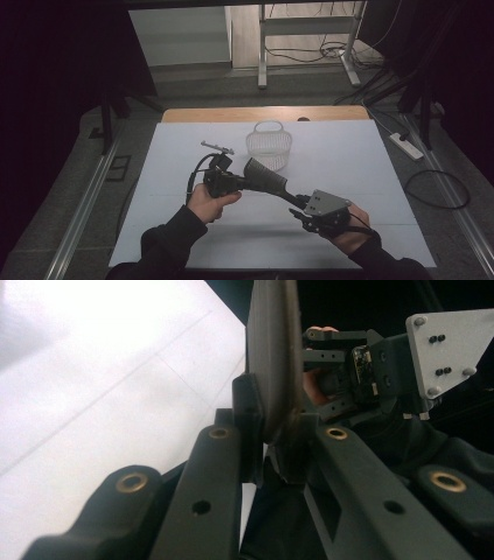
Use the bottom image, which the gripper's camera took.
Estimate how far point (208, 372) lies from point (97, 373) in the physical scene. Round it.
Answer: Taking depth into account, point (97, 373) and point (208, 372) are 15 cm apart.
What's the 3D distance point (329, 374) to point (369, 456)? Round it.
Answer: Point (329, 374) and point (369, 456) sit about 18 cm from each other.
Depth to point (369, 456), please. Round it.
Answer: From the lens, point (369, 456) is about 7 cm away.
